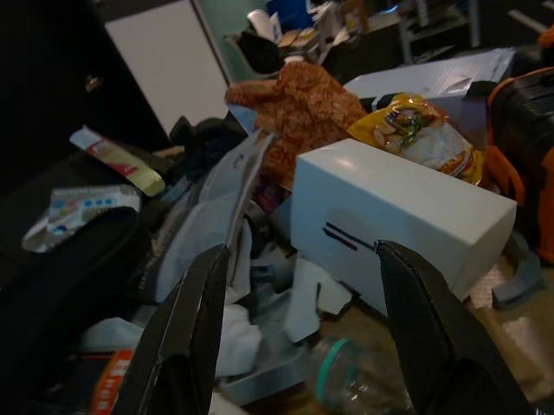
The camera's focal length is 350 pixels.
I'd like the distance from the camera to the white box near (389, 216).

~15.3 centimeters

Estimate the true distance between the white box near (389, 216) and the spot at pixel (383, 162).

~3.8 centimeters

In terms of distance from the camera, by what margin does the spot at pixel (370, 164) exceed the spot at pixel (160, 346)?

~11.2 centimeters

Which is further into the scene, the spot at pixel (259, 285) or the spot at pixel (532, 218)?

the spot at pixel (259, 285)

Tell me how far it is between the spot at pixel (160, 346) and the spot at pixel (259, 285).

~16.6 centimeters

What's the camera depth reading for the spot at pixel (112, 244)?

~26.6 centimeters

